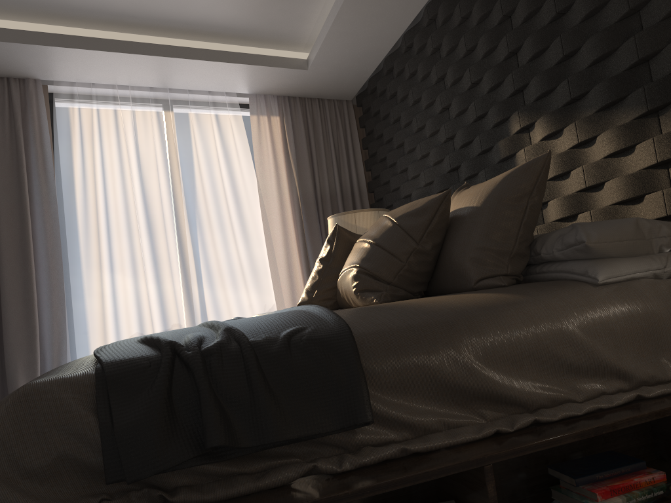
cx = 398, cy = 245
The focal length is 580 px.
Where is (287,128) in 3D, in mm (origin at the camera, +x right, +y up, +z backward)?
(-953, 1014, -4961)

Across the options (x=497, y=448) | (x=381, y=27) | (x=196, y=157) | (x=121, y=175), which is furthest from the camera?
(x=196, y=157)

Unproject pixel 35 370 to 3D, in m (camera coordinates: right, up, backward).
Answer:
(-2.31, -0.79, -3.66)

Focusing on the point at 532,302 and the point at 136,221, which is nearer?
the point at 532,302

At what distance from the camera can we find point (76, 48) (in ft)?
12.2

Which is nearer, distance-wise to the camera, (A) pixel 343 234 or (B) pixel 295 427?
(B) pixel 295 427

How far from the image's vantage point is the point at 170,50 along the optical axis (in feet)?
13.2

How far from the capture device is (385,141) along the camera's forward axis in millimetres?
4630

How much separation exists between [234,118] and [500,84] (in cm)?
257

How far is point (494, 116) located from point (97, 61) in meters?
2.74

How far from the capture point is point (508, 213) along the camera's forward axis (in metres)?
2.08

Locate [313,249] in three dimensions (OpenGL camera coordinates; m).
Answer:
(-0.72, -0.03, -4.89)

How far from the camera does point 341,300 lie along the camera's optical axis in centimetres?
252

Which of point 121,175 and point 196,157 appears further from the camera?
point 196,157

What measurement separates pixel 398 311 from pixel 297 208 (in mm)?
3340

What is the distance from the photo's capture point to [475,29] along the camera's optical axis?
3252 millimetres

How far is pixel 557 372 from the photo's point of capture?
1.58m

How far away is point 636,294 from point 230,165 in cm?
369

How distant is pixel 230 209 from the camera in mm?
4688

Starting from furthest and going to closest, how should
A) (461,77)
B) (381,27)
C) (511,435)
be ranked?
(381,27) > (461,77) > (511,435)

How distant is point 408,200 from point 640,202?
2.33 meters

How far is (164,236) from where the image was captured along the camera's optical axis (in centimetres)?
432

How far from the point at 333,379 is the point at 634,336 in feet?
2.98
